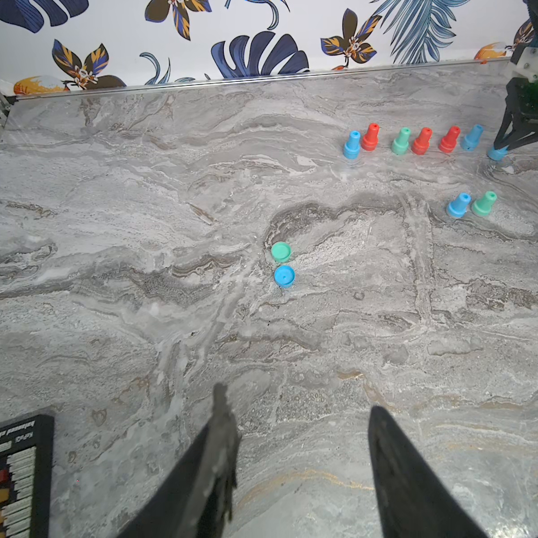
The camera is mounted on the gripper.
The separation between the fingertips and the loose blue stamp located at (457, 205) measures 43.3cm.
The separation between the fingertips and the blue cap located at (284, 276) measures 28.8cm.
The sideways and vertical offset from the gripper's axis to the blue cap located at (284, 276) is 2.2cm to the left and 10.9cm down.
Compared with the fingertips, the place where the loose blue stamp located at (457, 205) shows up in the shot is higher.
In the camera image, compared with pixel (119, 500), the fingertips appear higher.
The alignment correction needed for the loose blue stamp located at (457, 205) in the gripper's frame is 23.0cm to the right and 5.4cm down.
